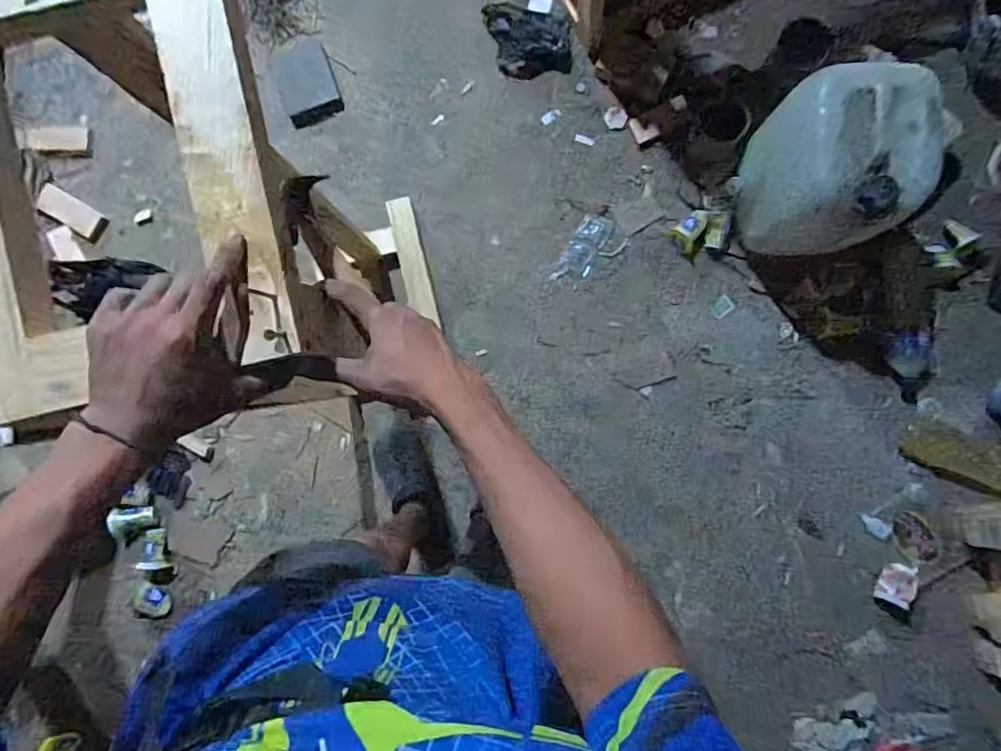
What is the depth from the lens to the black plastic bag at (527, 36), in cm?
145.6
